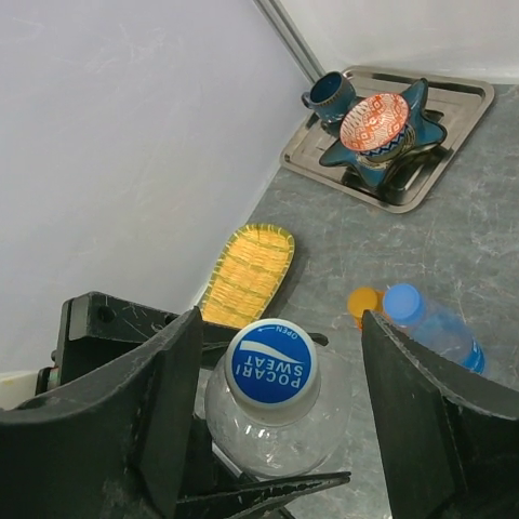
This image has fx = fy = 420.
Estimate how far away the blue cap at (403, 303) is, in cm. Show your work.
Real span ≈ 3.4 cm
Endpoints: (389, 289), (419, 319)
Apparent span = √((419 − 389)² + (319 − 289)²) = 42 px
Depth = focal length × real span / apparent span = 420 × 3.4 / 42 = 34.0 cm
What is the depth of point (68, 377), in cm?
17.6
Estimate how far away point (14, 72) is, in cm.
58.6
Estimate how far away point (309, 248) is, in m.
0.73
